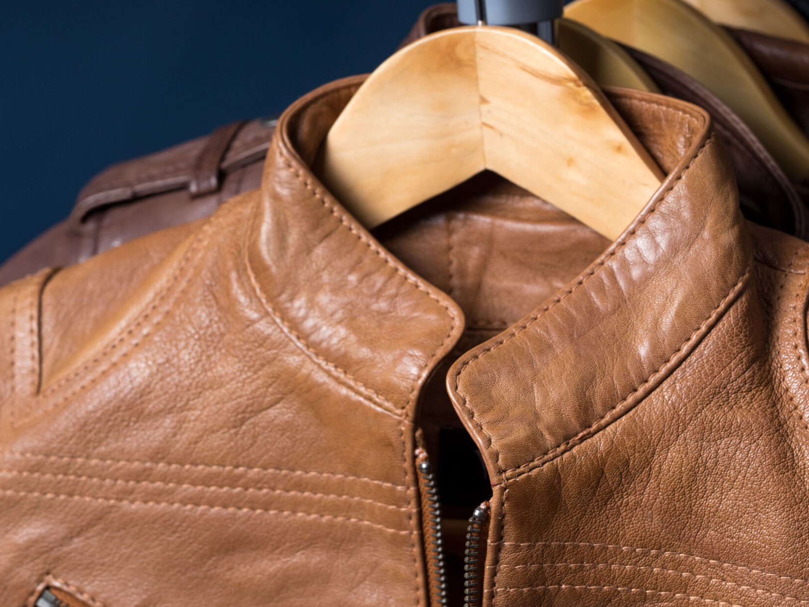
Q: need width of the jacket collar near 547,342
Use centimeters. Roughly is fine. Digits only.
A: 15
